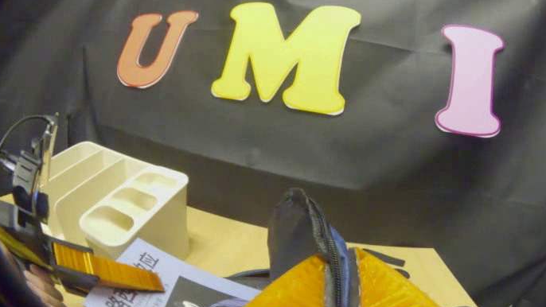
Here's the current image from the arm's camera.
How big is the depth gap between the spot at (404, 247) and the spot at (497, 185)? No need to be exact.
~13 cm
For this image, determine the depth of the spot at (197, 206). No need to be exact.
~74 cm
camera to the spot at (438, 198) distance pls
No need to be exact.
~53 cm
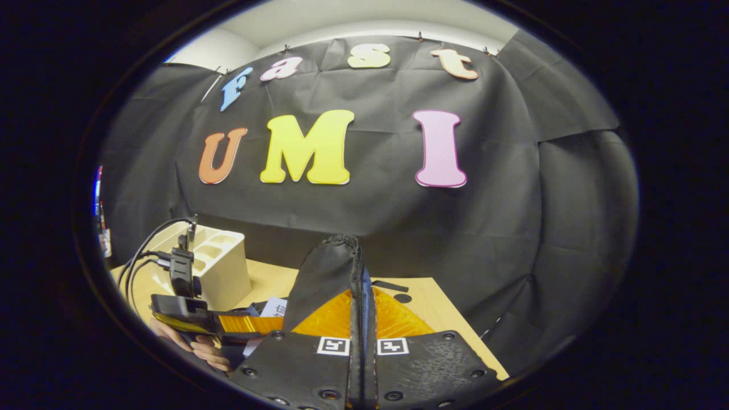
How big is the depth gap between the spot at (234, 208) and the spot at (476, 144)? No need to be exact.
~15 cm
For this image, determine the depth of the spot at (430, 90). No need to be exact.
~53 cm
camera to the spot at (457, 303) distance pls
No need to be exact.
~60 cm
